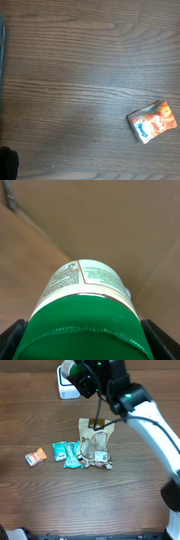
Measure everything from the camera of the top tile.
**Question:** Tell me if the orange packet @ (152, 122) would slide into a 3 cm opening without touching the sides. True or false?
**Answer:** False.

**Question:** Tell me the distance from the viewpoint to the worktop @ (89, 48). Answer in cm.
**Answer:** 34.4 cm.

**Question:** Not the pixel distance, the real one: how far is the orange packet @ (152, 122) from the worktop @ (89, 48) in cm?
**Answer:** 17.8 cm.

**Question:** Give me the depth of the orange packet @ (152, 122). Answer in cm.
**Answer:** 31.6 cm.

